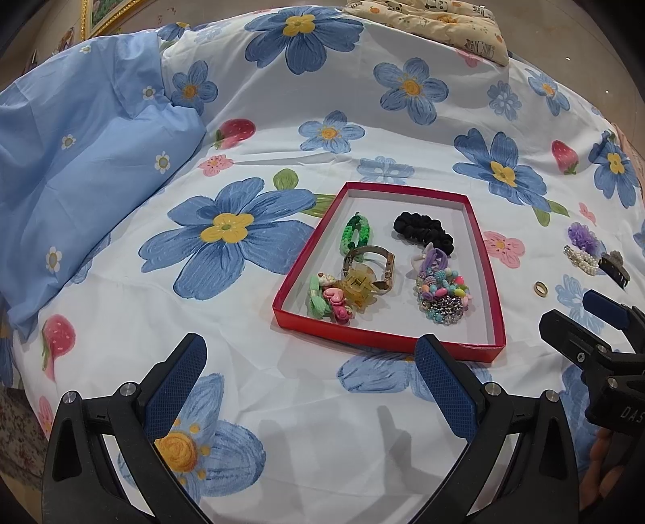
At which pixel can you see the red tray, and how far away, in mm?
[489,282], 212 mm

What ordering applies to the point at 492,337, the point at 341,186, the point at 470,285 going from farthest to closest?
the point at 341,186
the point at 470,285
the point at 492,337

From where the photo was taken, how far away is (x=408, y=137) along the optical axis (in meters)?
0.481

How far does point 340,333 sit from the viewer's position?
0.201 meters

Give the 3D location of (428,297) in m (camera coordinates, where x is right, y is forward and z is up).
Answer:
(0.115, 0.224, -0.031)

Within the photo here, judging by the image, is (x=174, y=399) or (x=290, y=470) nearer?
(x=174, y=399)

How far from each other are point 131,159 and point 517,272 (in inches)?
27.39

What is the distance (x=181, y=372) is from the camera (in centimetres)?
8.3

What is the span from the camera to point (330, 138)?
1.603ft

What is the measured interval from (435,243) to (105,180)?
1.876ft

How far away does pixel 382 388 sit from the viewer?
16.7cm

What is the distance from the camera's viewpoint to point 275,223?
35.2 cm

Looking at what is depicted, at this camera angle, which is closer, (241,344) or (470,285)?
(241,344)

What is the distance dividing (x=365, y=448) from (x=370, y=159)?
471 millimetres

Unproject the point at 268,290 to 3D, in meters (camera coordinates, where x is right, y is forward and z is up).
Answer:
(-0.045, 0.260, -0.026)

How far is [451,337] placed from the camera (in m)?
0.196

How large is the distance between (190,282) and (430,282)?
0.878 feet

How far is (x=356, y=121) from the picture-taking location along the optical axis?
49.1 cm
